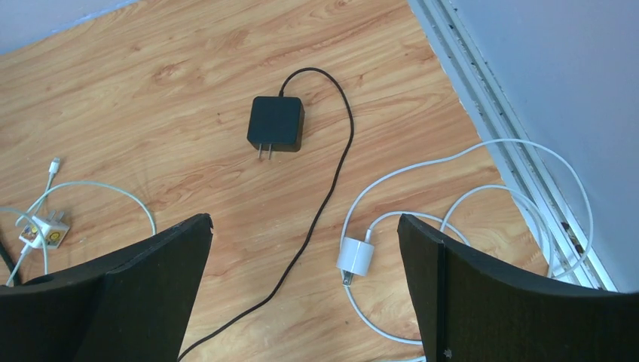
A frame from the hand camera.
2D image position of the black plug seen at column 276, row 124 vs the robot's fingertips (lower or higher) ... higher
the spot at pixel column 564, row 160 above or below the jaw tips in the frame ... above
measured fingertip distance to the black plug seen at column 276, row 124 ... 263 mm
